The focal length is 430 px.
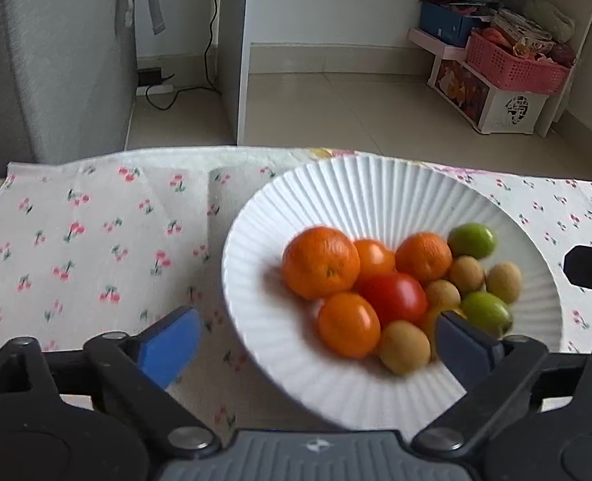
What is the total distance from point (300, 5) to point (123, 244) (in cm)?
107.5

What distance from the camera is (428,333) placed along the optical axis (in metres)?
0.223

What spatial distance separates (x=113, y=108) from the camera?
0.661 meters

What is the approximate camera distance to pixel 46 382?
7.2 centimetres

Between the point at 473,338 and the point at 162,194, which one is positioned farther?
the point at 162,194

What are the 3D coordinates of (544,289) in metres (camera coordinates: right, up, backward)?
(0.160, -0.034, -0.242)

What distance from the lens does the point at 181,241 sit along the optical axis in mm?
290

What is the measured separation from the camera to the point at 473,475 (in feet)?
0.170

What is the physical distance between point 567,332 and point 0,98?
46.9cm

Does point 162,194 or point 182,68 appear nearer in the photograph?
point 162,194

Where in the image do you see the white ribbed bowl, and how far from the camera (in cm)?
(273, 363), 19.2 cm

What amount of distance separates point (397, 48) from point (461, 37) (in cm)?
25.0

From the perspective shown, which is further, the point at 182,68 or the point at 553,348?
the point at 182,68

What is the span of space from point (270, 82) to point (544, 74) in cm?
79.6

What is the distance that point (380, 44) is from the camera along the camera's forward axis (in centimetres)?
125.8

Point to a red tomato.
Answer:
[396,297]

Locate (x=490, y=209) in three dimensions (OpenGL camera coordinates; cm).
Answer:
(14.2, 2.1, -28.9)

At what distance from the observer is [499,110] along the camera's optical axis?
1.077 metres

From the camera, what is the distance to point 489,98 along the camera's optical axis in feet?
3.457
